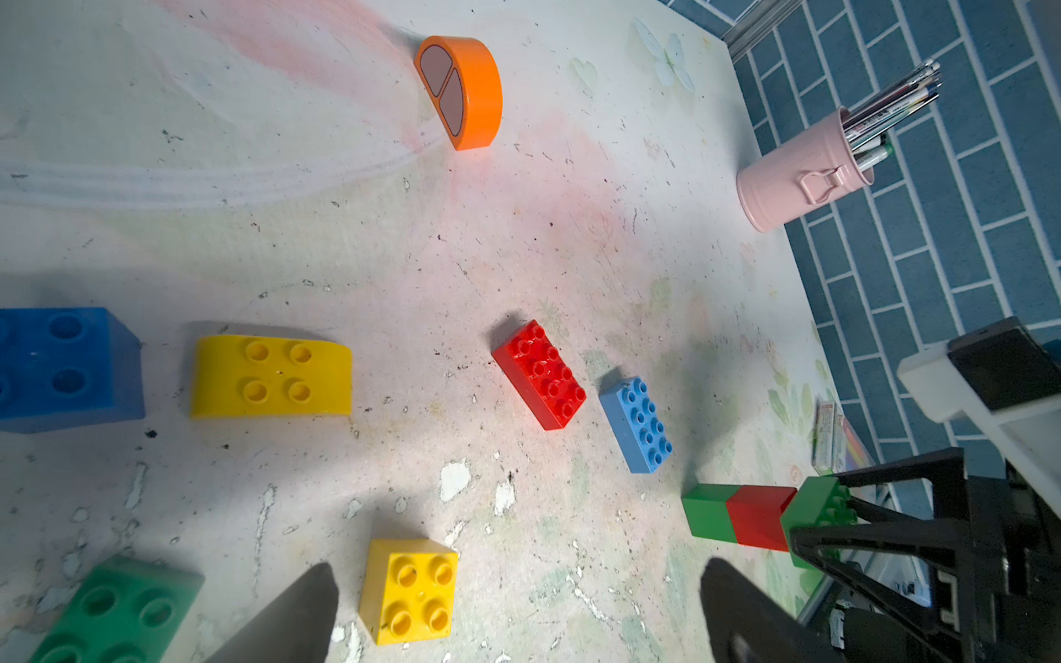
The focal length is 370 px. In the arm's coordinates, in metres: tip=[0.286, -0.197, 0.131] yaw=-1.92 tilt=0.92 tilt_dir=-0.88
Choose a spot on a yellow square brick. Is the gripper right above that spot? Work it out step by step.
Yellow square brick: pixel (410, 590)
Going straight down, the gripper lands at: (389, 518)
Gap right in the image ~ 0.000 m
Gap up in the image ~ -0.022 m
Image right, in the arm's axes = (cos(yaw), sin(yaw)) = (cos(-1.92), sin(-1.92)) = (-0.342, -0.940)
Image up, in the arm's axes = (-sin(yaw), cos(yaw)) = (0.940, -0.342)
Move = gap right * image right + gap up * image up = 0.000 * (-0.342, -0.940) + (-0.022) * (0.940, -0.342) = (-0.021, 0.008) m
New position = tip + move = (0.286, -0.197) + (-0.021, 0.008) = (0.265, -0.189) m
Length of the move = sqrt((-0.021)**2 + 0.008**2) = 0.022 m
Lined up (within 0.02 m)? 0.022 >= 0.02, so no
